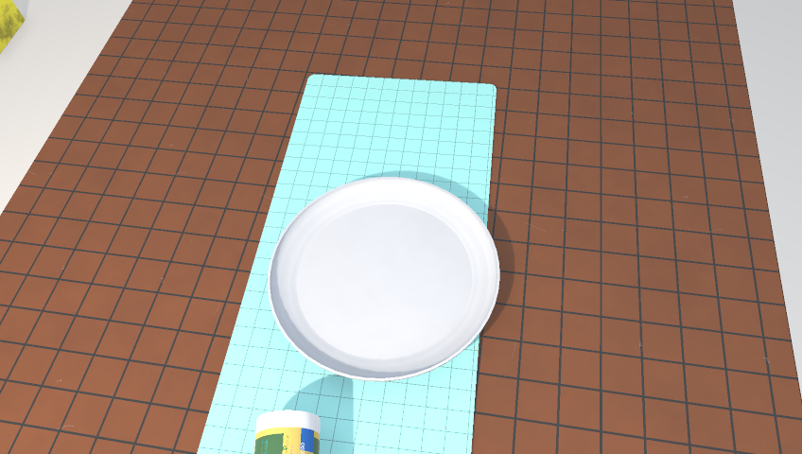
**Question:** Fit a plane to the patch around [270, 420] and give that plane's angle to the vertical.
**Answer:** ~69 deg

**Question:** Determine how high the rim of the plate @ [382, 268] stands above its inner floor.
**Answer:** ~16 mm

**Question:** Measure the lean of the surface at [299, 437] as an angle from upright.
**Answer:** ~57 deg

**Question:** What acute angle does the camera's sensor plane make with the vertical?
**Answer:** ~57 deg

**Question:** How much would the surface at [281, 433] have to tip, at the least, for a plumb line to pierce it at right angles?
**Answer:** ~1 deg

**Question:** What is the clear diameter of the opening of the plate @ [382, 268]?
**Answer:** ~247 mm

